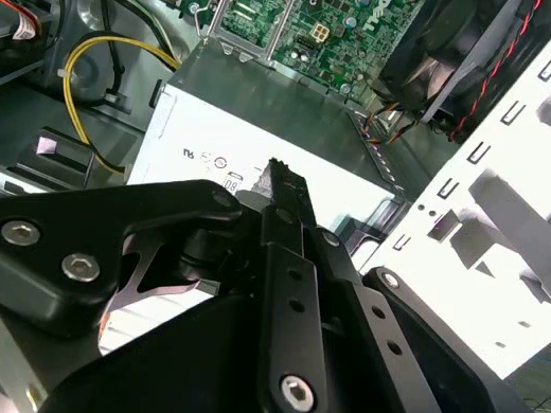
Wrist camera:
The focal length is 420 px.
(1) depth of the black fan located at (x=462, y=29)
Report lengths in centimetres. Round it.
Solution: Around 22 centimetres
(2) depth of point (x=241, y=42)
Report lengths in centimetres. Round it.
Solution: Around 30 centimetres
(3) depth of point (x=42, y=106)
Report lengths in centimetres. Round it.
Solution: Around 33 centimetres
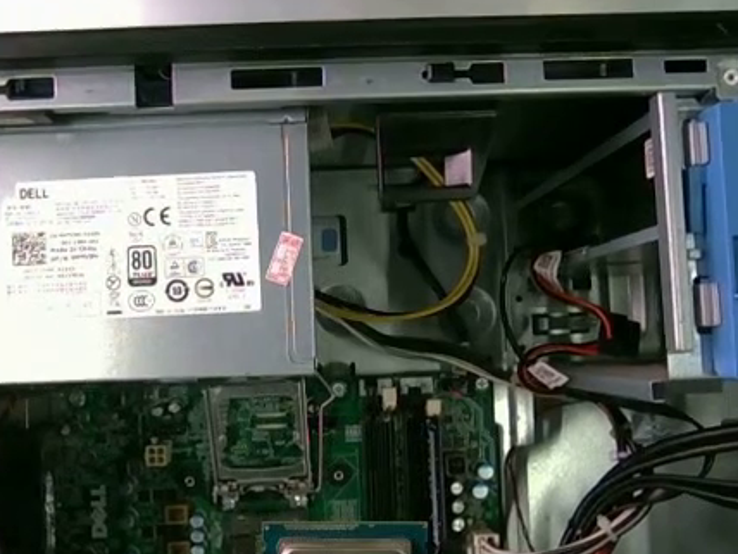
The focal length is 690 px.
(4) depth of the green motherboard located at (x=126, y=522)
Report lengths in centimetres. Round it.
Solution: Around 32 centimetres
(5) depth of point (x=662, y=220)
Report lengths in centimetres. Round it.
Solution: Around 21 centimetres
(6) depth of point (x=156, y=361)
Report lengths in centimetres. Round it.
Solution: Around 20 centimetres
